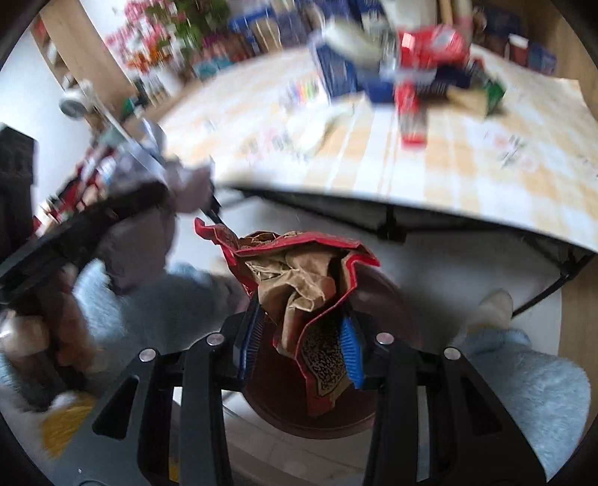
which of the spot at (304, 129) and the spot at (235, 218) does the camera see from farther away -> spot at (235, 218)
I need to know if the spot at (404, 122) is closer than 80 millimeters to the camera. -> Nope.
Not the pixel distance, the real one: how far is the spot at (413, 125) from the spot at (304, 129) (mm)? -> 121
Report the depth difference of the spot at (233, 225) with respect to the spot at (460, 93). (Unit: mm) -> 739
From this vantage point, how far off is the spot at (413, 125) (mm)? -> 183
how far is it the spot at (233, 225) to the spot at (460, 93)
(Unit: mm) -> 871
